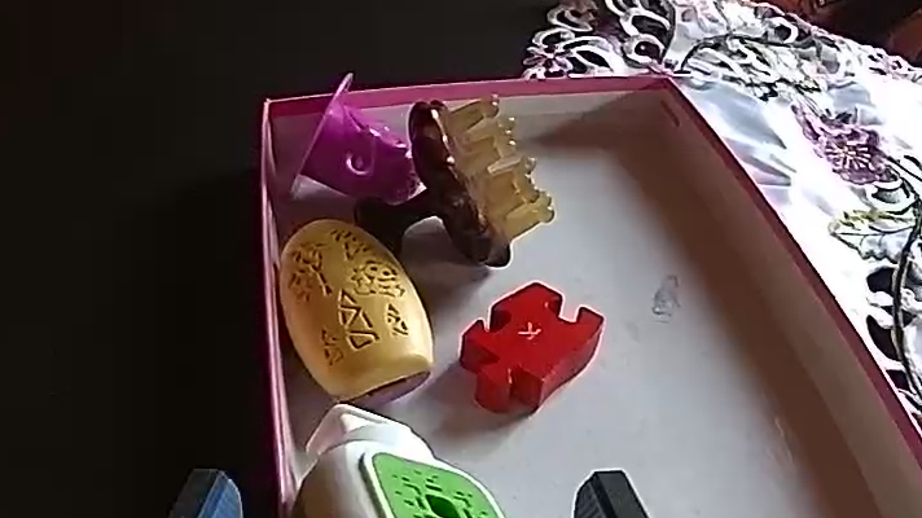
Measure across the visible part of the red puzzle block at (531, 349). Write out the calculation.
Physical size ~ 3.6 cm
Edges: (493, 304), (562, 386)
Size in the image = sqrt((562 - 493)**2 + (386 - 304)**2) = 107 px
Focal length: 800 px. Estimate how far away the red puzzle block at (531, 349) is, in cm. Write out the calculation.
Distance = focal length * physical size / size in the image = 800 * 3.6 / 107 = 26.9 cm
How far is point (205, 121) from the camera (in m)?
0.364
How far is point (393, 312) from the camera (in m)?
0.246
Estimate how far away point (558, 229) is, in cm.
31.3
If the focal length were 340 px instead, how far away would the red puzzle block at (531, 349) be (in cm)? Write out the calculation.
Distance = focal length * physical size / size in the image = 340 * 3.6 / 107 = 11.4 cm
